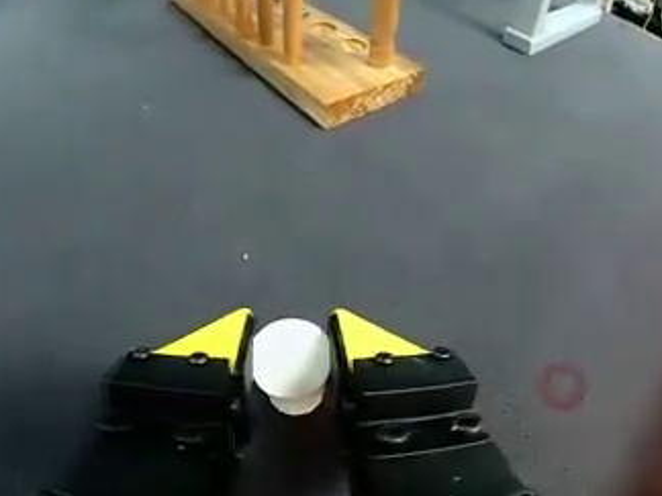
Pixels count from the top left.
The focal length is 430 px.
Q: i need the depth for the surface at <646, 235>
A: The surface at <646, 235> sits about 16.2 centimeters away.
Q: i need the depth for the small white round stopper @ <291, 366>
A: The small white round stopper @ <291, 366> sits about 9.6 centimeters away.
Q: i need the depth for the surface at <448, 80>
A: The surface at <448, 80> sits about 23.6 centimeters away.
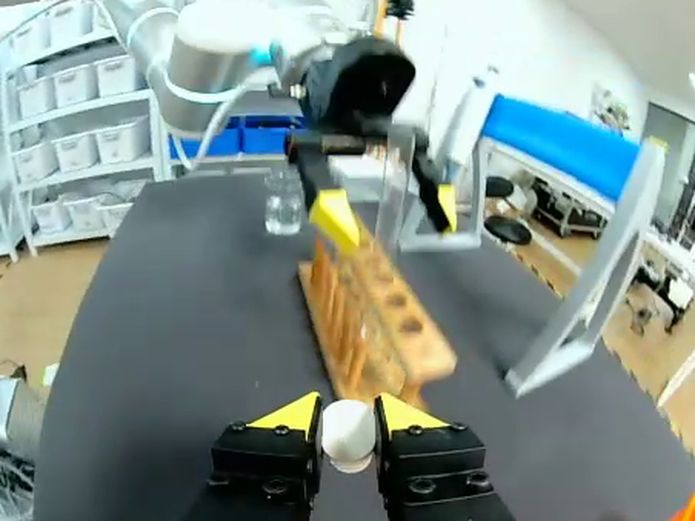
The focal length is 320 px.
Q: i need the depth for the surface at <329, 66>
A: The surface at <329, 66> sits about 23.0 centimeters away.
Q: i need the depth for the surface at <532, 219>
A: The surface at <532, 219> sits about 305.9 centimeters away.
Q: i need the depth for the surface at <366, 471>
A: The surface at <366, 471> sits about 21.3 centimeters away.
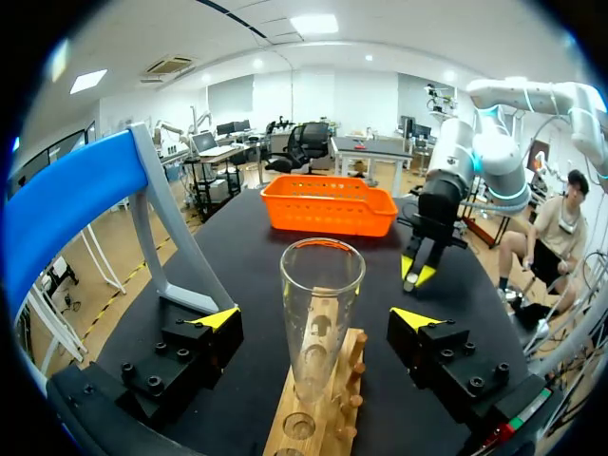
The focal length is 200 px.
Q: i need the depth for the surface at <443, 104>
A: The surface at <443, 104> sits about 146.8 centimeters away.
Q: i need the depth for the surface at <339, 367>
A: The surface at <339, 367> sits about 18.8 centimeters away.
Q: i need the depth for the surface at <298, 95>
A: The surface at <298, 95> sits about 419.7 centimeters away.
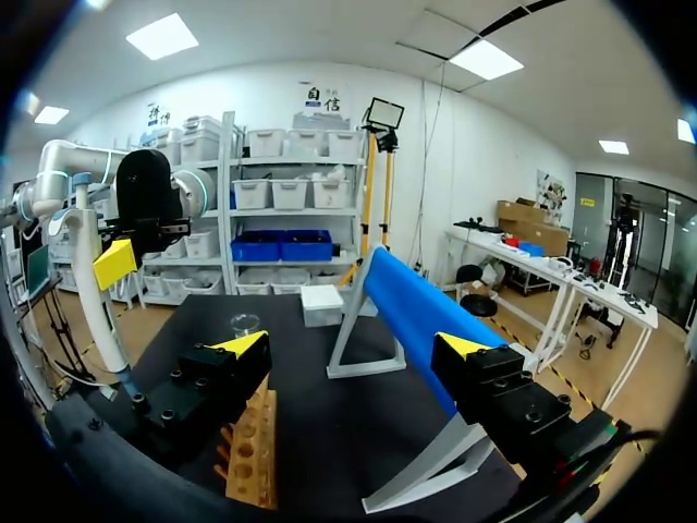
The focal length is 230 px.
Q: i need the depth for the blue pipette stand @ <408, 316>
A: The blue pipette stand @ <408, 316> sits about 21.9 centimeters away.
Q: i need the depth for the surface at <332, 279>
A: The surface at <332, 279> sits about 220.8 centimeters away.
Q: i need the depth for the surface at <414, 70>
A: The surface at <414, 70> sits about 194.3 centimeters away.
